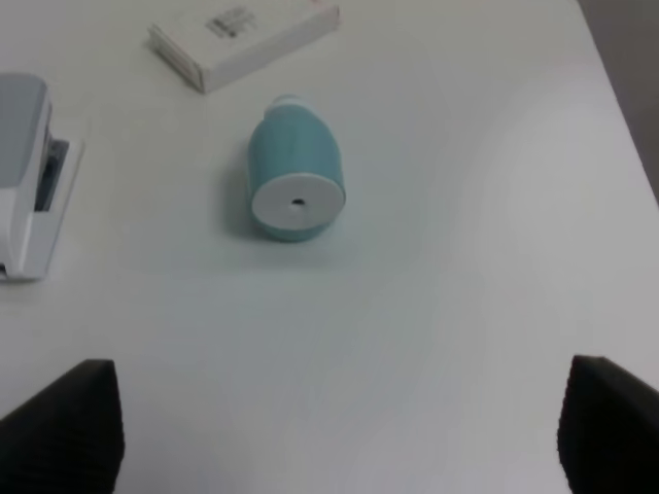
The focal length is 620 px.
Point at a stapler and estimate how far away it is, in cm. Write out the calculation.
Position in the image: (26, 175)
Endpoints: (41, 79), (41, 278)
Size in the image = 278 − 79 = 199 px
Real size ≈ 12.8 cm
Distance = focal length × real size / size in the image = 620 × 12.8 / 199 = 39.9 cm
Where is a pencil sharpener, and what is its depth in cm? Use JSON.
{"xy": [296, 182], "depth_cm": 37.5}
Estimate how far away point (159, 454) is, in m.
0.351
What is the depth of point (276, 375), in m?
0.384
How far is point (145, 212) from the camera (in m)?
0.454
